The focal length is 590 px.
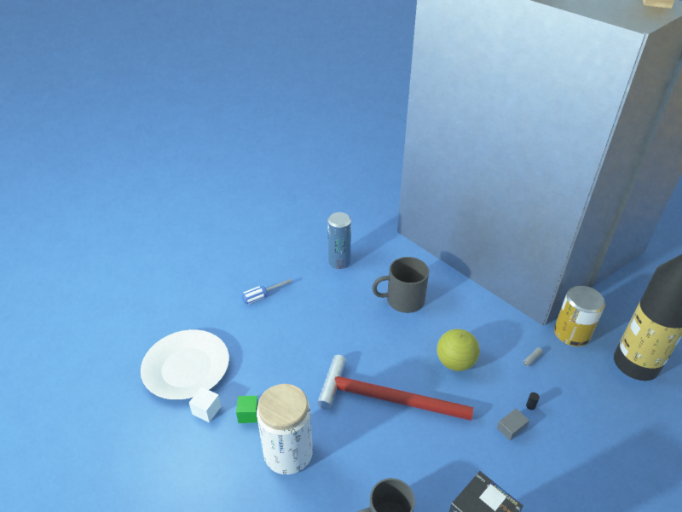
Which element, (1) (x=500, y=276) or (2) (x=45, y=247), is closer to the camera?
(1) (x=500, y=276)

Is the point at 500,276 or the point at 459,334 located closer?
the point at 459,334

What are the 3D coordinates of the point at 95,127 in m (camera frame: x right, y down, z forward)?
(-0.779, -0.408, 1.860)

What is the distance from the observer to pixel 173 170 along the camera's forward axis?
1.681 meters

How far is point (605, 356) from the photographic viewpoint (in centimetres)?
118.7

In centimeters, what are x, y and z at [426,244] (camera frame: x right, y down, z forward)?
(20.7, -2.8, 141.3)

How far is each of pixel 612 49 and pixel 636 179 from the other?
344mm

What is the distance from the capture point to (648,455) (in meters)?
1.025

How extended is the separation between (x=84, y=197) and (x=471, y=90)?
41.91 inches

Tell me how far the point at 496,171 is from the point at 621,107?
27.9 centimetres

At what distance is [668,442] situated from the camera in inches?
41.08

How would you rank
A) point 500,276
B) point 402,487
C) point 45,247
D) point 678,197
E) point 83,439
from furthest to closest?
1. point 678,197
2. point 45,247
3. point 500,276
4. point 83,439
5. point 402,487

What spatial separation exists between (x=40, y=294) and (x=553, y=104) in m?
1.134

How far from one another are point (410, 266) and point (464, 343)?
24.1cm

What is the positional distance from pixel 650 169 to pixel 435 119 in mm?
432

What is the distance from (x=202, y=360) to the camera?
1171 millimetres

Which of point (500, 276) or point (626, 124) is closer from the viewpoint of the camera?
point (626, 124)

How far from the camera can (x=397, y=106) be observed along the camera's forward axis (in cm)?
196.9

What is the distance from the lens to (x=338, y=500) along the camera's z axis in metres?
0.964

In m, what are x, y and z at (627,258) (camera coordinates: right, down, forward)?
(0.665, 0.005, 1.362)

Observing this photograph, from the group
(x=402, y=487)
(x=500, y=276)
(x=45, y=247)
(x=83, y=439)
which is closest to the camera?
(x=402, y=487)

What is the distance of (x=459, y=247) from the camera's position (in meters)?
1.331

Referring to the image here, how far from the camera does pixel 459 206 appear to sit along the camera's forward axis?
1.270m
